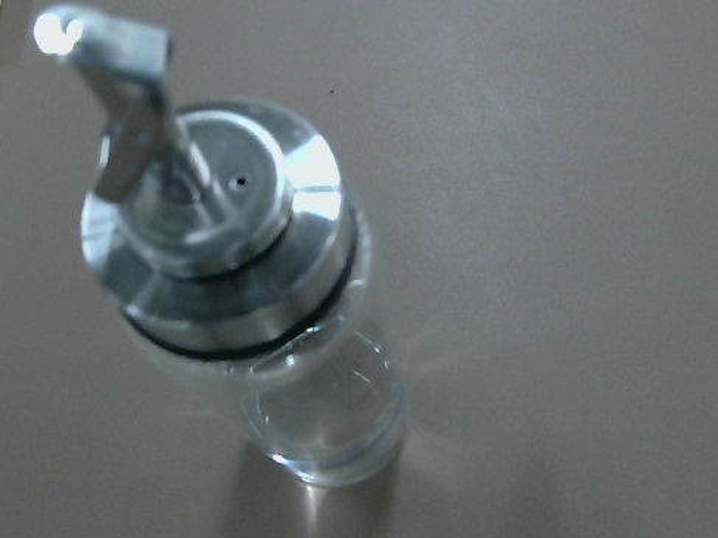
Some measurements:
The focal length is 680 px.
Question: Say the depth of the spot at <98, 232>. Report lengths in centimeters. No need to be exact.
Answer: 13 centimeters

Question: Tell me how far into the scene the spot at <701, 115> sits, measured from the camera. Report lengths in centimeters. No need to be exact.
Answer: 32 centimeters

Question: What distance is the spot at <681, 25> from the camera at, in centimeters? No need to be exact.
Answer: 34 centimeters

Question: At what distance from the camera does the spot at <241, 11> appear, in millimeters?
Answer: 371 millimeters

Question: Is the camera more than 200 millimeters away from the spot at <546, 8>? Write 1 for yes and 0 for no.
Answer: 1

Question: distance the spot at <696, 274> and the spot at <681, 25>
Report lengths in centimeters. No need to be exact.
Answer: 14 centimeters

